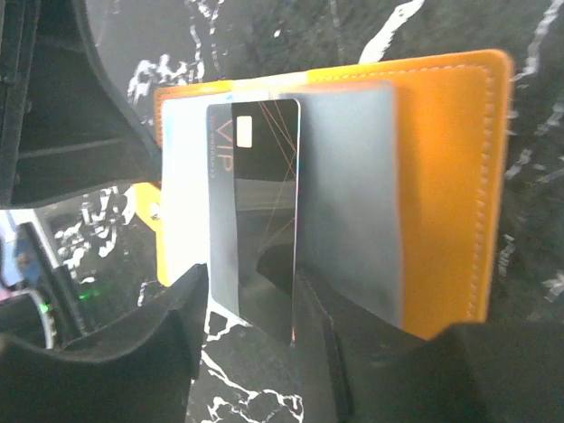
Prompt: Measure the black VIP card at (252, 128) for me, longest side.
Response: Around 0.085 m

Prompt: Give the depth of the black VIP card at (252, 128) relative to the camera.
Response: Around 0.139 m

